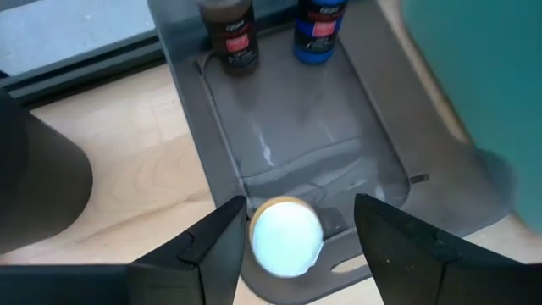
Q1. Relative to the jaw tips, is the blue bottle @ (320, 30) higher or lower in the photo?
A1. higher

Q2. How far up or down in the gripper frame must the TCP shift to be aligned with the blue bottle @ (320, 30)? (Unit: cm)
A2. up by 7.2

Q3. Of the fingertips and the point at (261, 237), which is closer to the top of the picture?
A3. the fingertips

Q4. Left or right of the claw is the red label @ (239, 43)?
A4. left

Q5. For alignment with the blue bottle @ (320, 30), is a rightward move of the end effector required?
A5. yes

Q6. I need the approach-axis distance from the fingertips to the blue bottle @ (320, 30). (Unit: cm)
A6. 11.3

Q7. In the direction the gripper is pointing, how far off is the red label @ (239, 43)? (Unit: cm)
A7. 10.9

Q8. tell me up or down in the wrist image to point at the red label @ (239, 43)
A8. up

